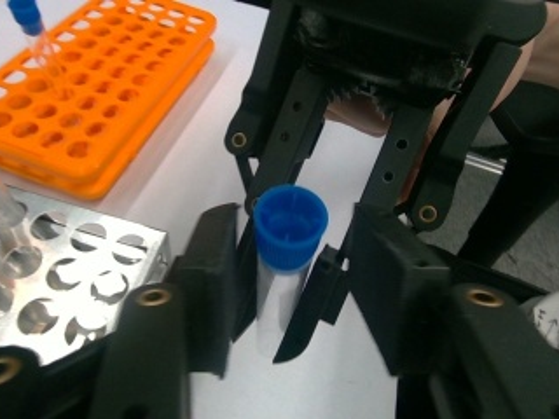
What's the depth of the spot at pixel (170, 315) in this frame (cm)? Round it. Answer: 6 cm
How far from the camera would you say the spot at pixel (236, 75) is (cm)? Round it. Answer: 42 cm
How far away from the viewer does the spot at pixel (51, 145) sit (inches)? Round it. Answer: 11 in
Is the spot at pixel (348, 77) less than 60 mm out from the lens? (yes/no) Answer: no
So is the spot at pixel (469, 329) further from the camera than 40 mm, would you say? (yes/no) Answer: yes
